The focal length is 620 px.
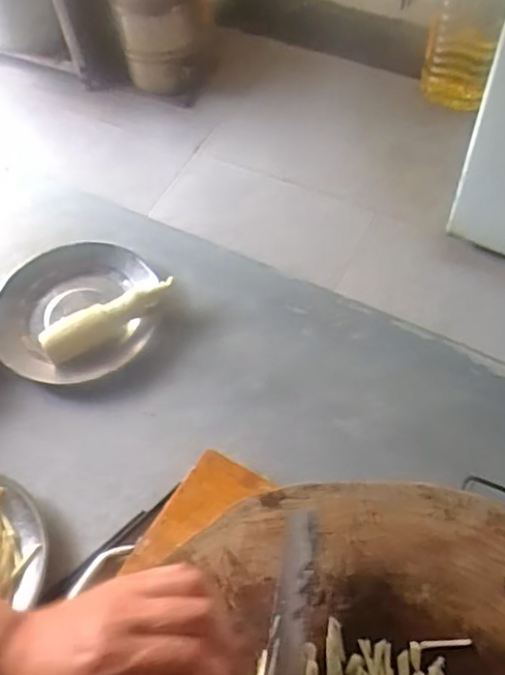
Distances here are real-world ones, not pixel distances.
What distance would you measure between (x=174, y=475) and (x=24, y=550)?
14.9cm

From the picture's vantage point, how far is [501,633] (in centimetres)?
40.3

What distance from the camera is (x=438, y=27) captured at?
5.066 feet

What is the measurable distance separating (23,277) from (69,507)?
0.280 meters

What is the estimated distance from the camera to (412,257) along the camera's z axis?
1.534 m

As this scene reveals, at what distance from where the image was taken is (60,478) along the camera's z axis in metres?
0.605

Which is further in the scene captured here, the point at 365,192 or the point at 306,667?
the point at 365,192

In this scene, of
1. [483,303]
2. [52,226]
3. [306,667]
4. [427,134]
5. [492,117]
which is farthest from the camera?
[427,134]

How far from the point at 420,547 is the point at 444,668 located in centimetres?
8.0

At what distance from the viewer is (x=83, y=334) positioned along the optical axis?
662 millimetres

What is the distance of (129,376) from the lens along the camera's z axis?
65.1cm

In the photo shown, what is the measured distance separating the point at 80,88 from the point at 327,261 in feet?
2.952

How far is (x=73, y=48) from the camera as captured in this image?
1.747m

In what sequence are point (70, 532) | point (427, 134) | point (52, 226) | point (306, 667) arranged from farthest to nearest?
1. point (427, 134)
2. point (52, 226)
3. point (70, 532)
4. point (306, 667)

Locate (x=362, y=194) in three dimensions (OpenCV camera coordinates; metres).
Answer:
(0.285, -0.368, 1.613)

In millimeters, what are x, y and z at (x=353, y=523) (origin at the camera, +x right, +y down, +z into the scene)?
(75, 139, 451)

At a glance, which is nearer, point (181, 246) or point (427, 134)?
point (181, 246)

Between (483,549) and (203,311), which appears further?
(203,311)

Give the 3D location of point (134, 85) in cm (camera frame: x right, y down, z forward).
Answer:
(-33.6, -71.3, 181.7)

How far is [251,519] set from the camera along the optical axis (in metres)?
0.462

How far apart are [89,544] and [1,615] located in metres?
0.214

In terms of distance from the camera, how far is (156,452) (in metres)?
0.608

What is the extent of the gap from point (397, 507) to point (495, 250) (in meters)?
1.160
